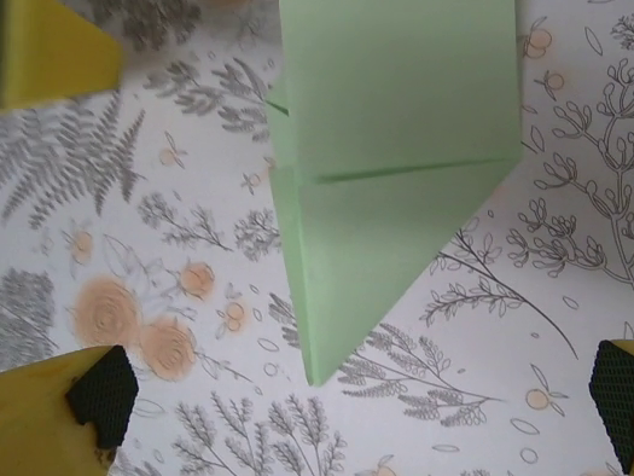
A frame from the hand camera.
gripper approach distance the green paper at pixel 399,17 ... 0.13 meters.
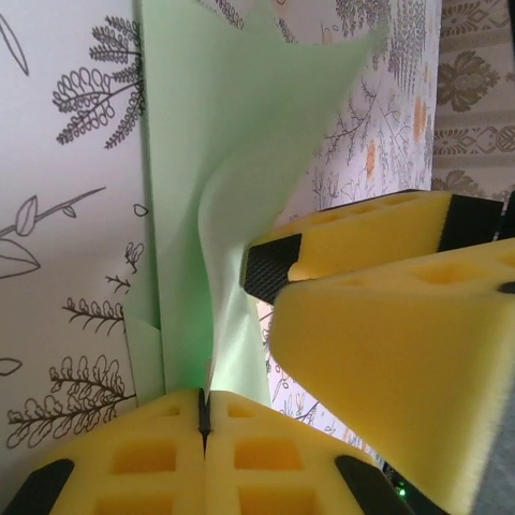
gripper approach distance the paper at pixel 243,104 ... 0.05 meters.
